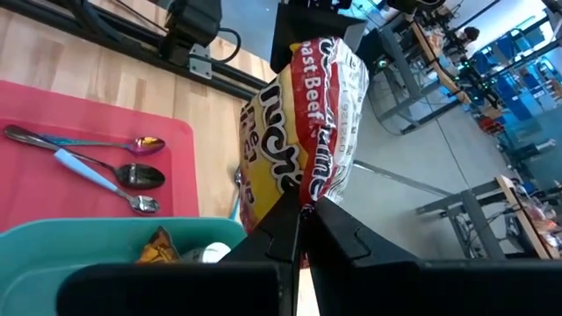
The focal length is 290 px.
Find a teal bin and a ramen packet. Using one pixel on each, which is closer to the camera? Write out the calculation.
Teal bin: at (49, 247), depth ≈ 29.9 cm
Ramen packet: at (299, 118), depth ≈ 10.9 cm
Depths: 10.9 < 29.9
Closer to the camera: ramen packet
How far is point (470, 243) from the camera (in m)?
2.664
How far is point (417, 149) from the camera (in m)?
3.622
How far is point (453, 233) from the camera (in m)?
3.242
